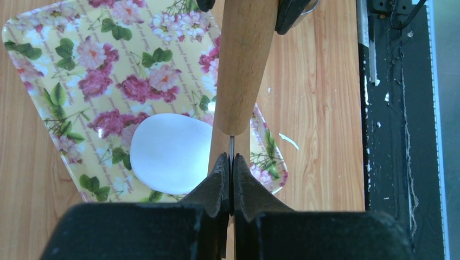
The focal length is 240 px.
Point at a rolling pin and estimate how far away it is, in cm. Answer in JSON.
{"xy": [249, 14], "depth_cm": 8.8}
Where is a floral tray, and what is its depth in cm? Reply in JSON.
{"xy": [115, 58], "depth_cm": 26.1}
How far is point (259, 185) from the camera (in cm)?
9.6
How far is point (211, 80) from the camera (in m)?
0.282
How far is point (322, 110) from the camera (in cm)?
31.3
